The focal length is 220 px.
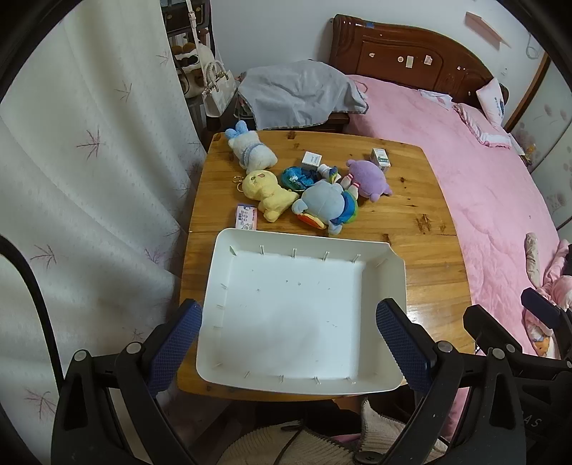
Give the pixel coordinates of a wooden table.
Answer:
(428, 228)

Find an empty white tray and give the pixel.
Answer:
(389, 272)

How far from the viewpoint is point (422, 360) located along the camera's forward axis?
6.0cm

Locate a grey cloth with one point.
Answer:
(300, 92)

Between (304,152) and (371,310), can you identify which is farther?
(304,152)

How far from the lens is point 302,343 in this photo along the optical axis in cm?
33.7

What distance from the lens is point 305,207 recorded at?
390mm

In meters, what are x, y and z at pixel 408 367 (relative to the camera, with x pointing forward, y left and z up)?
(0.068, -0.052, -0.051)

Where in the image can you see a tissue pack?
(247,216)

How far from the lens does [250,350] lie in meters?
0.328

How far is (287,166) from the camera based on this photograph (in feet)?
1.534

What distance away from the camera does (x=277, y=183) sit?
0.416 metres

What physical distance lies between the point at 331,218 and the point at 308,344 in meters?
0.222

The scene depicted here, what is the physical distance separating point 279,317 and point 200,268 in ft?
0.565

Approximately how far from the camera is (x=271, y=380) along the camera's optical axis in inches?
11.72

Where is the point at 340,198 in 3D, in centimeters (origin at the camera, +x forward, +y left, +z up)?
(37.7, -10.2, 8.1)

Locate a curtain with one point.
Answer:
[89, 161]

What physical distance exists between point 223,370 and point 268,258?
21.3 centimetres

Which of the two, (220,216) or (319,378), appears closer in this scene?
(319,378)

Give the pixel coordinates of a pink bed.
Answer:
(483,186)

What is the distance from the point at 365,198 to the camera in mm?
435

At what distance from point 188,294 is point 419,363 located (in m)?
0.383
